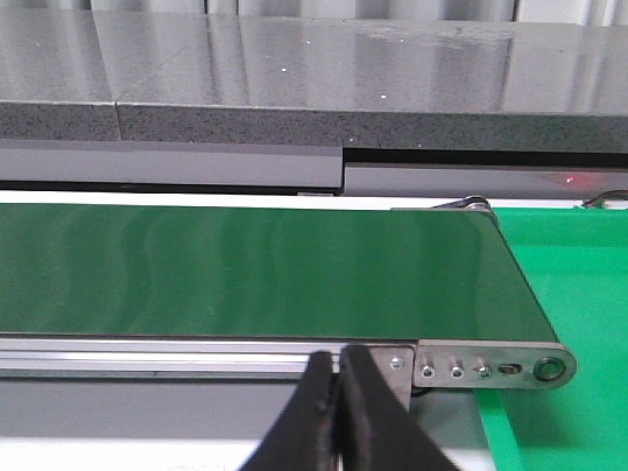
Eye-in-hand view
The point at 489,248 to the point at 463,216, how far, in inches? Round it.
About 2 in, straight-line.
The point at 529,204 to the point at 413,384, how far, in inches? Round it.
About 14 in, straight-line.
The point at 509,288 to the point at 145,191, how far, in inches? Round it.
About 16 in, straight-line.
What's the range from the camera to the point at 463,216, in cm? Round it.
The point at 463,216 sits about 41 cm away.
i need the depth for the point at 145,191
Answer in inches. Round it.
Maybe 24 in.
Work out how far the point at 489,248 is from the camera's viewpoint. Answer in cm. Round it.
The point at 489,248 sits about 37 cm away.
